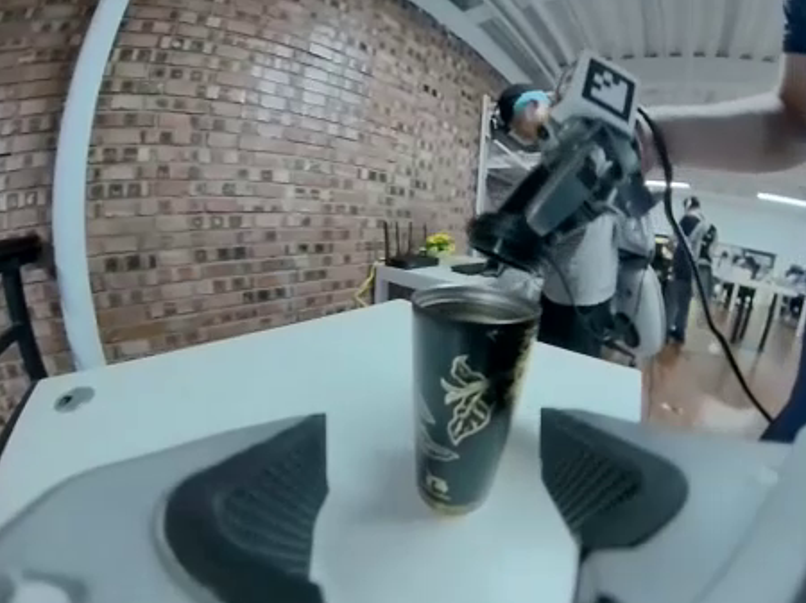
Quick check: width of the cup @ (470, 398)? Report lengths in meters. It's about 0.07 meters across.
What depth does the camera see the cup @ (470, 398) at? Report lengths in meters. Its depth is about 0.18 meters.
